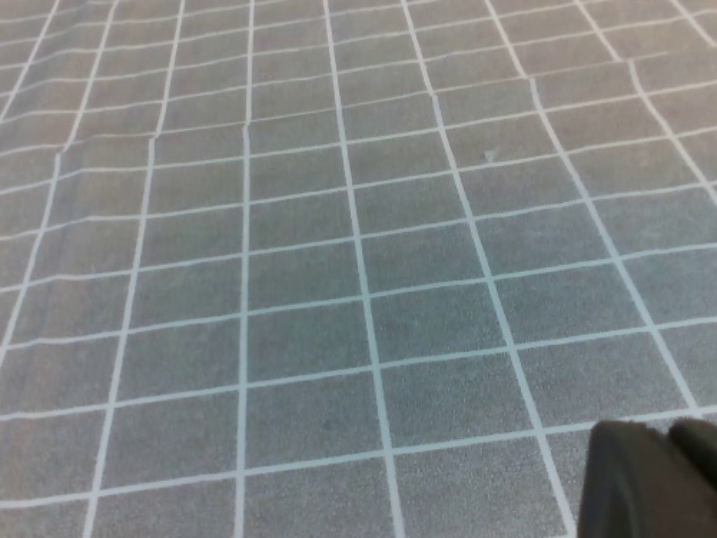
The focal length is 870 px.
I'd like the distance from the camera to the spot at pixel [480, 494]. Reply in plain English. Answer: Around 28.8 cm.
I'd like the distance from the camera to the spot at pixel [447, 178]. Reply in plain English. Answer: Around 43.2 cm.
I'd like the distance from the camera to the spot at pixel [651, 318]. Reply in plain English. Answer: Around 34.1 cm.
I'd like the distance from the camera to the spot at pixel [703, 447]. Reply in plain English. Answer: Around 10.3 cm.
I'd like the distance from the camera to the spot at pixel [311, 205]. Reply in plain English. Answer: Around 42.9 cm.
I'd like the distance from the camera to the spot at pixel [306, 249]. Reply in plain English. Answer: Around 40.1 cm.
